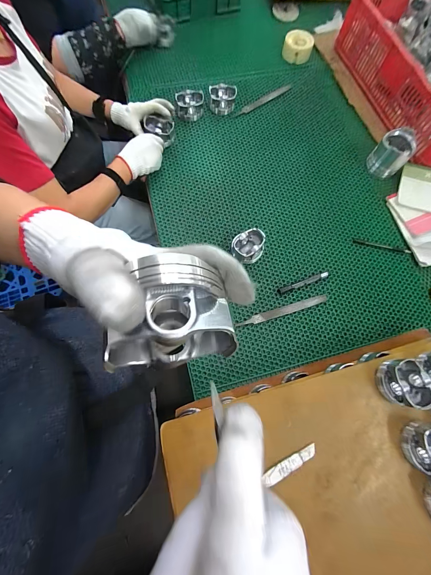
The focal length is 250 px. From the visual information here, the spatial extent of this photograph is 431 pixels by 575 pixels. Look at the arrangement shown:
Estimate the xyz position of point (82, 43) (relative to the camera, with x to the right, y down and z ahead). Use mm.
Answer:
(-376, -688, 702)

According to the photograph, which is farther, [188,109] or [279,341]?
[188,109]

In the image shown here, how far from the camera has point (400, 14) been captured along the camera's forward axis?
81.8cm

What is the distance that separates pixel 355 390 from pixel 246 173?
0.614 m

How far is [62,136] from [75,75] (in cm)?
33.6

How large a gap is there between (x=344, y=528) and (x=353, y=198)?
0.741 m

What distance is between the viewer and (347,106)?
808 mm

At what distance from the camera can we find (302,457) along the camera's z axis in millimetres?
426

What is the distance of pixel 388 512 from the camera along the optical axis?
41.6cm

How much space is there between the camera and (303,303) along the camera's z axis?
618mm

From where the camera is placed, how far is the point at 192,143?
2.442 ft

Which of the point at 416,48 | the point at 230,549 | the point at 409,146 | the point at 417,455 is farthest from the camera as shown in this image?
the point at 416,48

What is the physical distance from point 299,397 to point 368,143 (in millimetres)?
773

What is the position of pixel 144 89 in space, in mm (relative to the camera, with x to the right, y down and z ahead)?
(-228, -635, 798)

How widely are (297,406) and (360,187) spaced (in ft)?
2.097

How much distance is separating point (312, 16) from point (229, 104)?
533 mm

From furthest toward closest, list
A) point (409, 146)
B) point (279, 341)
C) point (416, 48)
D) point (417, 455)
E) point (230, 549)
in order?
point (416, 48) → point (409, 146) → point (279, 341) → point (417, 455) → point (230, 549)

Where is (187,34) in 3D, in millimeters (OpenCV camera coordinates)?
(-96, -871, 859)

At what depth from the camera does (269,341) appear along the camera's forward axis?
0.590m

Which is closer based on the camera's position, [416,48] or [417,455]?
[417,455]

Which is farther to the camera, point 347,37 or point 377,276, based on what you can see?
point 347,37

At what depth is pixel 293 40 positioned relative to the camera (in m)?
0.824

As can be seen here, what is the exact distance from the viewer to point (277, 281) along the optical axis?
2.082 feet
